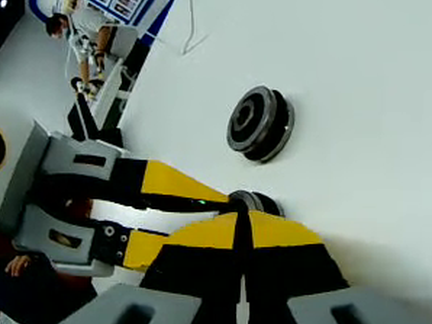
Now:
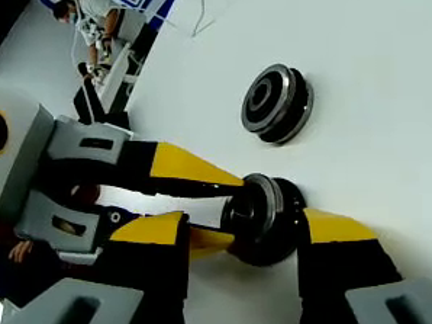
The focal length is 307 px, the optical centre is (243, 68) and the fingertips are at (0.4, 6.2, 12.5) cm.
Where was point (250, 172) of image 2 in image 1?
[234, 189]
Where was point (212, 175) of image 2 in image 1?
[199, 191]
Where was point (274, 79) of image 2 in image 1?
[257, 100]
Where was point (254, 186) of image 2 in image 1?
[238, 202]
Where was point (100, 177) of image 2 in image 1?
[94, 193]
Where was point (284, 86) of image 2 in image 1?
[266, 107]
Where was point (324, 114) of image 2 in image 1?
[304, 133]
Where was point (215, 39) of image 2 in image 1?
[204, 58]
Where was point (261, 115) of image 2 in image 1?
[245, 135]
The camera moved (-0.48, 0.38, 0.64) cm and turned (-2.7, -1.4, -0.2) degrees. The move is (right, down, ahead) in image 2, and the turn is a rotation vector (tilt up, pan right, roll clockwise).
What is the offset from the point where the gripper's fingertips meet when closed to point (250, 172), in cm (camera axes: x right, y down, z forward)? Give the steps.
Match in image 1: (234, 189)
Lens distortion: small
Corrected for the turn = (234, 189) rotated by (2.7, 1.4, 0.2) degrees = (241, 173)
Shift in x = 241 - 250 = -9 px, too small to triangulate
Depth: about 17.7 cm
Right of the camera: about 0.4 cm
Down from the camera: about 6.2 cm
Offset = (right, down, depth) - fingertips = (0.4, 6.2, 17.7) - (0.4, 6.2, 12.5) = (0.0, 0.0, 5.2) cm
Is that point where the fingertips would close? no
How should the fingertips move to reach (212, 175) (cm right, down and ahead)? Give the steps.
Match in image 1: (199, 191)
Lens distortion: small
Corrected for the turn = (199, 191) rotated by (2.7, 1.4, 0.2) degrees = (207, 174)
Shift in x = 207 - 212 = -5 px, too small to triangulate
Depth: about 13.8 cm
Right of the camera: about -1.4 cm
Down from the camera: about 5.0 cm
Offset = (right, down, depth) - fingertips = (-1.4, 5.0, 13.8) - (0.4, 6.2, 12.5) = (-1.8, -1.2, 1.3) cm
Is that point where the fingertips would close? maybe
